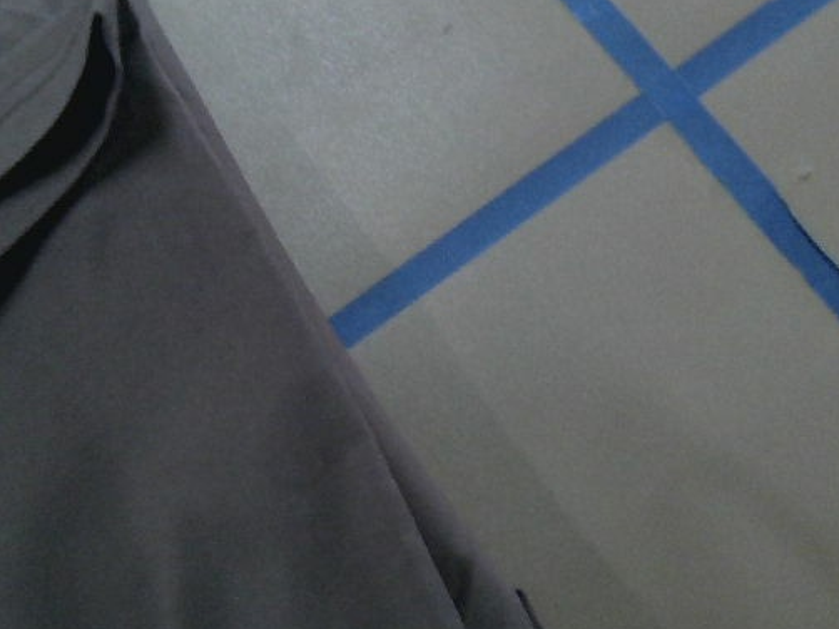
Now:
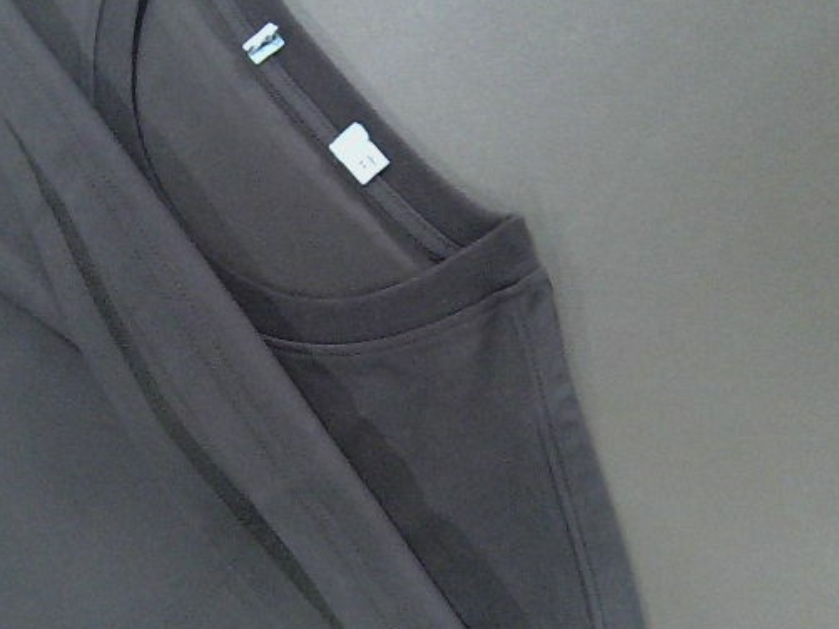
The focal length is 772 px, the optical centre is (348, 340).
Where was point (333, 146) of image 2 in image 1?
out of view
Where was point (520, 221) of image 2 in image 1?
out of view
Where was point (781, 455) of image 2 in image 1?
out of view
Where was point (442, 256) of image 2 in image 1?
out of view
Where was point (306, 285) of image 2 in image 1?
out of view
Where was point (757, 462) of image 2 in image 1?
out of view
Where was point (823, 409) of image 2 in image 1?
out of view
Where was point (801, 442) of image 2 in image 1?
out of view
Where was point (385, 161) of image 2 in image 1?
out of view
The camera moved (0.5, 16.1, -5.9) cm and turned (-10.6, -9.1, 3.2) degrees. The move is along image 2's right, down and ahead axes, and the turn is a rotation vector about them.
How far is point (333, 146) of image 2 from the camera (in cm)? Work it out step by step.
Same point in image 1: out of view, so can't triangulate
Estimated depth ≈ 27.2 cm
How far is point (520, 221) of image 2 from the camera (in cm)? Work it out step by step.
Same point in image 1: out of view, so can't triangulate
Estimated depth ≈ 25.3 cm
